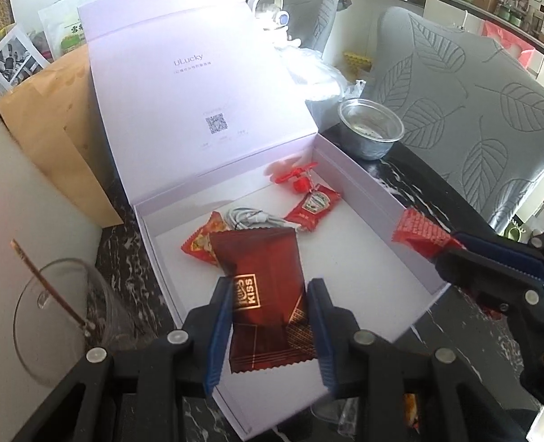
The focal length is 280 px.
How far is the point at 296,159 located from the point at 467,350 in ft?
0.965

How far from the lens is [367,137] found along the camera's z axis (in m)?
0.321

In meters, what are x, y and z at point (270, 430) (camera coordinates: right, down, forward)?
(-0.001, 0.171, 0.176)

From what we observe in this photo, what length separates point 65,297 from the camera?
6.06 inches

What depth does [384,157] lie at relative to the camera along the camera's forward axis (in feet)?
1.242

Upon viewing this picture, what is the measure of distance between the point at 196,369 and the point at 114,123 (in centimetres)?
26.1

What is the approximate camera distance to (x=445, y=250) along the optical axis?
0.102 m

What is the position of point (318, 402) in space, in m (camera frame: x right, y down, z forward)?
(0.038, 0.152, 0.191)

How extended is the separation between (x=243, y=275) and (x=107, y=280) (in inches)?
8.51

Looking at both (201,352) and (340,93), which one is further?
(340,93)

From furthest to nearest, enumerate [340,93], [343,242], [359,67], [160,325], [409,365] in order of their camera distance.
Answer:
[359,67] → [340,93] → [343,242] → [160,325] → [409,365]

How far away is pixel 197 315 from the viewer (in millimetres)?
91

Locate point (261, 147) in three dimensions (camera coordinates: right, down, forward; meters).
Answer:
(-0.012, -0.078, 0.285)

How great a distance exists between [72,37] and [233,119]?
1.465 ft

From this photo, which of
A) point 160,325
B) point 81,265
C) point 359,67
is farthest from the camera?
point 359,67

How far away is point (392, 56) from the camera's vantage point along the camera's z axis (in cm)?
44.1

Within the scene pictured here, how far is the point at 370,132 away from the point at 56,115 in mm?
429

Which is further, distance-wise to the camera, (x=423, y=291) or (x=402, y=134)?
(x=402, y=134)

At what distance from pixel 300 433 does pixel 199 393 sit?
172 mm

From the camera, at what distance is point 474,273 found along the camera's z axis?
9.2cm

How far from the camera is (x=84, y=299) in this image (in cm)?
16.7

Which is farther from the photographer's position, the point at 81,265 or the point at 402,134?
the point at 402,134

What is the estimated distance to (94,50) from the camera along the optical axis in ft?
0.748
